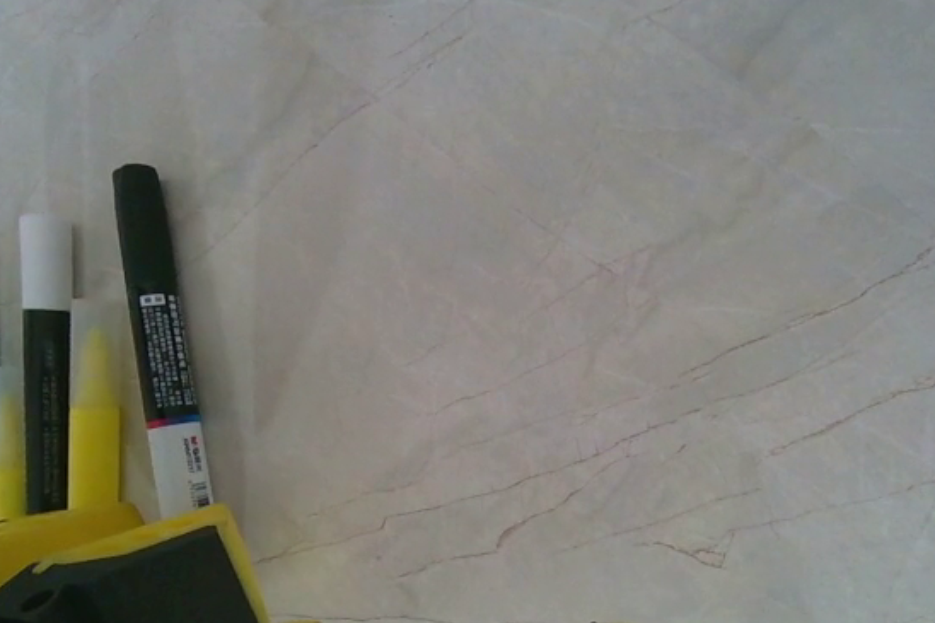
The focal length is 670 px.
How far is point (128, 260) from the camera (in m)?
0.206
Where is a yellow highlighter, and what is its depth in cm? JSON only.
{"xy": [92, 408], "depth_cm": 22.0}
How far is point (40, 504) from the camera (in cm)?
22.3
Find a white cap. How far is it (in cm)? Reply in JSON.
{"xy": [43, 234], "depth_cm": 22.4}
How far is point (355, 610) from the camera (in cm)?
20.1
